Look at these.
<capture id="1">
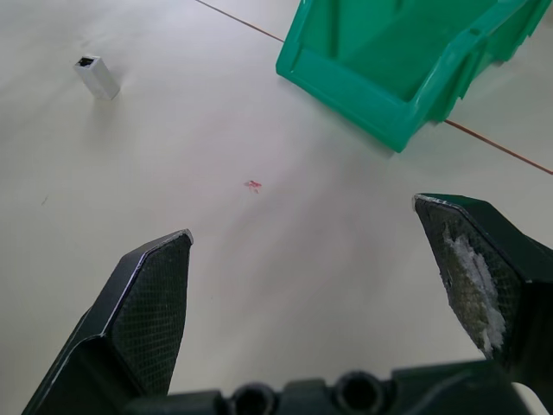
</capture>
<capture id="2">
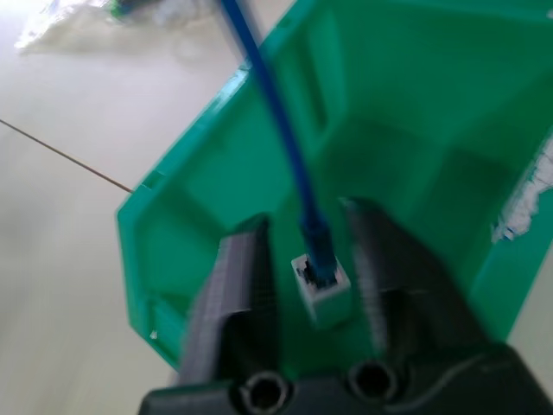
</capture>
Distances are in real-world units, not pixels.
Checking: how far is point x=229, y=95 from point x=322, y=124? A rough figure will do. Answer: approx. 8cm
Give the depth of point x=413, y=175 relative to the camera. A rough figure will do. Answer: approx. 21cm
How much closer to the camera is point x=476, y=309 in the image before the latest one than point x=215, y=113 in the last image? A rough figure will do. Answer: 9cm
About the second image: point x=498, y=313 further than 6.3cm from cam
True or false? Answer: true
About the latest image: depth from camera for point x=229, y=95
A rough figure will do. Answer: approx. 16cm
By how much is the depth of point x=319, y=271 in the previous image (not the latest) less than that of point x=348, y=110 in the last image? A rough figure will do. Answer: 4cm
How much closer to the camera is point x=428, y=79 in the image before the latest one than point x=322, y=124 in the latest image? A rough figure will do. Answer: 3cm
